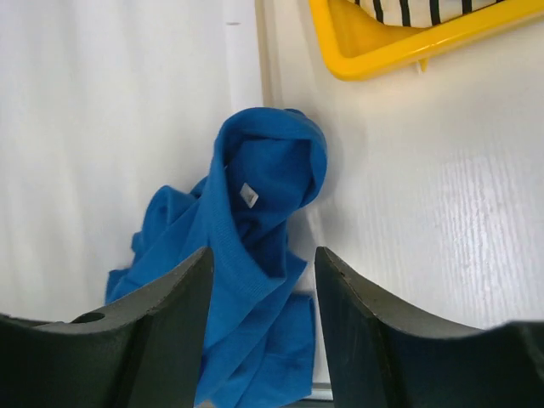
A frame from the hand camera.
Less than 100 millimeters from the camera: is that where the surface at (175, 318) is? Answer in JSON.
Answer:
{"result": true}
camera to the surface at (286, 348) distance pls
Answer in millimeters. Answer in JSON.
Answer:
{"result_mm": 272}
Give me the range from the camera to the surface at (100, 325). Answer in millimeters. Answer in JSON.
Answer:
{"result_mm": 63}
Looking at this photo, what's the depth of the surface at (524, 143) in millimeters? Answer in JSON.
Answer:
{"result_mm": 229}
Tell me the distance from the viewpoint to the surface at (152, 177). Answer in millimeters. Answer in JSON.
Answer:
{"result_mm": 331}
